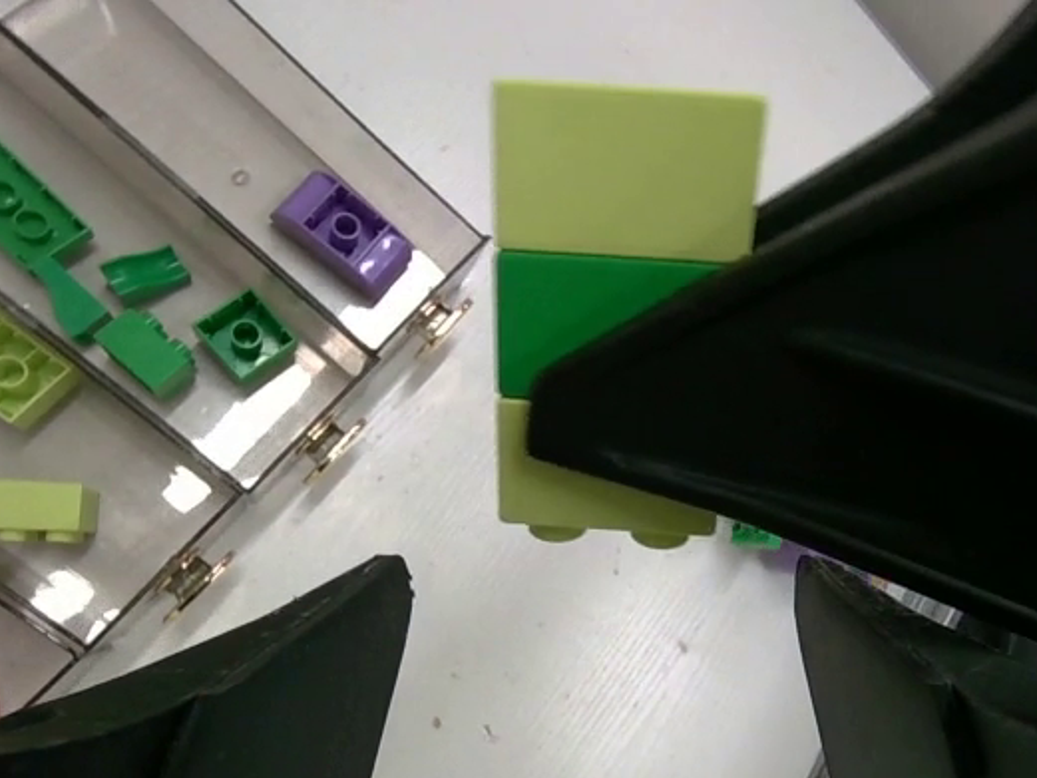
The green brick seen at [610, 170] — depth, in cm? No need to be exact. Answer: 9 cm.
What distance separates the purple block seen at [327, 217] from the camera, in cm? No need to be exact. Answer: The purple block seen at [327, 217] sits about 39 cm away.
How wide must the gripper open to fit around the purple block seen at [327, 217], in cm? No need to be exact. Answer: Close to 4 cm.
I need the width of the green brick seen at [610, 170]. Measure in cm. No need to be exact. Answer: I'd put it at 2 cm.
